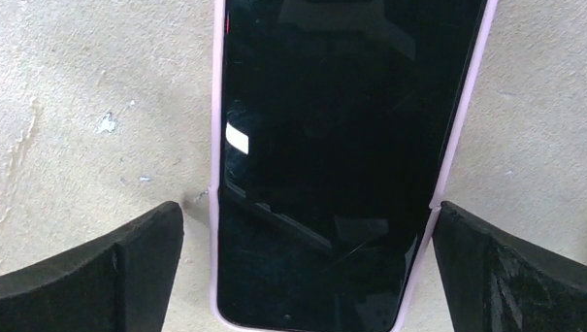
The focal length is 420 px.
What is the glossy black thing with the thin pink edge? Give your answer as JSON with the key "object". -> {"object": "phone"}
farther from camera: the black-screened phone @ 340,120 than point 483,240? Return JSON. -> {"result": true}
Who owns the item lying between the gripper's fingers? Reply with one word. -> Unknown
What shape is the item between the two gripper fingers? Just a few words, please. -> A rectangle with rounded corners
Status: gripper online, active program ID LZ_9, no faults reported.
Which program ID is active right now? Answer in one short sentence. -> The active program ID is LZ_9.
